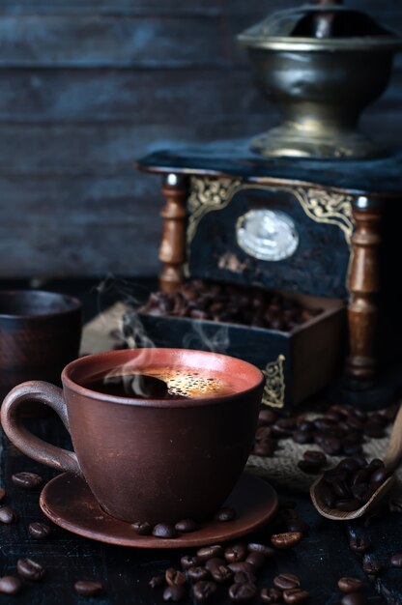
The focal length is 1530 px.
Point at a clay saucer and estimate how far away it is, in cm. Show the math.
Location: (123, 534)
Edges: (42, 509), (272, 515)
Size in the image = sqrt((272 - 42)^2 + (515 - 509)^2) = 230 px
Actual size: about 10.7 cm
Depth = focal length * actual size / size in the image = 1530 * 10.7 / 230 = 71.2 cm
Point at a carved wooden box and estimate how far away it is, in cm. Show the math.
Location: (261, 347)
Edges: (124, 330), (342, 357)
Size in the image = sqrt((342 - 124)^2 + (357 - 330)^2) = 220 px
Actual size: about 13.1 cm
Depth = focal length * actual size / size in the image = 1530 * 13.1 / 220 = 91.1 cm
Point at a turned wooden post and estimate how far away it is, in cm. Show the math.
Location: (363, 294)
Edges: (359, 387), (365, 197)
Size in the image = sqrt((365 - 359)^2 + (387 - 197)^2) = 190 px
Actual size: about 11.6 cm
Depth = focal length * actual size / size in the image = 1530 * 11.6 / 190 = 93.4 cm
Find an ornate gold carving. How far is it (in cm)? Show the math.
Location: (206, 202)
Edges: (185, 273), (219, 179)
Size in the image = sqrt((219 - 185)^2 + (273 - 179)^2) = 100 px
Actual size: about 6.5 cm
Depth = focal length * actual size / size in the image = 1530 * 6.5 / 100 = 99.5 cm
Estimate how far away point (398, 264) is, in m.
0.98
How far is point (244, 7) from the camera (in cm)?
125.0
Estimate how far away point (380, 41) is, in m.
0.96
